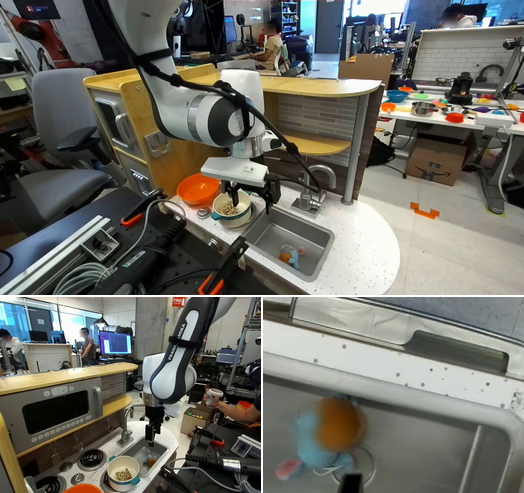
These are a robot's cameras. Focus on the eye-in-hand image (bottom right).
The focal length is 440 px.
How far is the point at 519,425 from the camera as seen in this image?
31.1 cm

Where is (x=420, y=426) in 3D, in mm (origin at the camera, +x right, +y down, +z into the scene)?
(24, 28, 384)

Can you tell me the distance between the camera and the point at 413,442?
387mm

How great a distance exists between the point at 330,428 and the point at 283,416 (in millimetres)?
61

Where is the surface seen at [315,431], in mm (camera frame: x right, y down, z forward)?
(-63, 30, 354)

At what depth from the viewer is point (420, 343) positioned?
43.2cm

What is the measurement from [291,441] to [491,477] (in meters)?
0.18

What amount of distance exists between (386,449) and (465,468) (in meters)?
0.07

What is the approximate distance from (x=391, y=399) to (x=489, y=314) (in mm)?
603

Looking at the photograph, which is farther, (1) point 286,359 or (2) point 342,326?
(2) point 342,326

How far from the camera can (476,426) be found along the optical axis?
37.9 cm

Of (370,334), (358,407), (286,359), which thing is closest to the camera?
(286,359)

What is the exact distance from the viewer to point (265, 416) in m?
0.39

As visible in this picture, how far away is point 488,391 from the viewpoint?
0.31 metres

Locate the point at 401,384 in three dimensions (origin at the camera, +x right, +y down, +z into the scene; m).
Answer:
(0.006, -0.007, 0.313)

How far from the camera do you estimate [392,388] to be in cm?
31.0

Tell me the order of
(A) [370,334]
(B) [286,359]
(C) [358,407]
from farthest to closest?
(A) [370,334]
(C) [358,407]
(B) [286,359]

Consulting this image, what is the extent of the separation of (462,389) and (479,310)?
1.913ft

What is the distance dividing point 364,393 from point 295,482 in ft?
0.45

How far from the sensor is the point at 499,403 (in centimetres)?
31.2

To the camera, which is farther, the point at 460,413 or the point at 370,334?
the point at 370,334

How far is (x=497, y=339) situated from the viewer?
0.44 m
